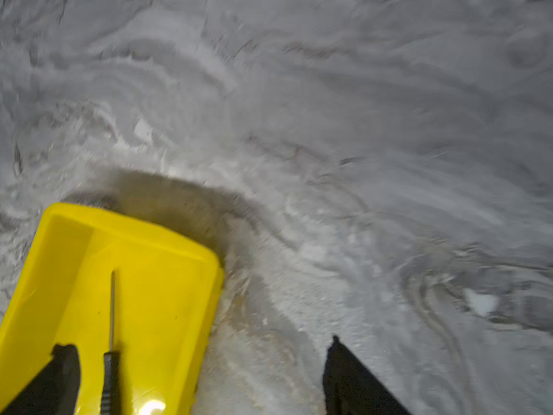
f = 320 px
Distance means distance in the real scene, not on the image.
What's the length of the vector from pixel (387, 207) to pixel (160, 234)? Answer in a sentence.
The segment joining pixel (387, 207) and pixel (160, 234) has a length of 21.0 cm.
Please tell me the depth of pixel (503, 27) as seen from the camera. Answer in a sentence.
The distance from the camera to pixel (503, 27) comes out to 36.3 cm.
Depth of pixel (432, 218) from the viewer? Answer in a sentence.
Pixel (432, 218) sits 32.3 cm from the camera.
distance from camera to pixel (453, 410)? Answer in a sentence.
Pixel (453, 410) lies at roughly 28.8 cm from the camera.
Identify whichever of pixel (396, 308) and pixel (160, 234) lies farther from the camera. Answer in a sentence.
Ranking pixel (396, 308) and pixel (160, 234) by depth, the farther comes out as pixel (396, 308).
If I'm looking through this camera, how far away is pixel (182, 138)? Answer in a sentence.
From the viewpoint of this photo, pixel (182, 138) is 36.2 cm away.
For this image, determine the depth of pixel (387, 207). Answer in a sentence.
Pixel (387, 207) is at a depth of 32.8 cm.
